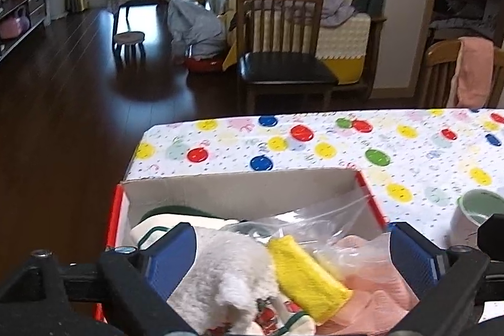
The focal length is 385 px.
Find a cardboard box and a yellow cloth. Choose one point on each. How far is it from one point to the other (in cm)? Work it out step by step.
Cardboard box: at (241, 188), depth: about 42.6 cm
Yellow cloth: at (311, 277), depth: about 32.3 cm
Offset across the image: about 9.9 cm
Depth offset = 42.6 - 32.3 = 10.3 cm
Total distance = sqrt(offset across the image^2 + depth offset^2) = sqrt(9.9^2 + 10.3^2) = 14.3 cm
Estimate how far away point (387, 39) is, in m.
2.319
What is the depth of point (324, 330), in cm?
30.6
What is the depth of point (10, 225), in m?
1.278
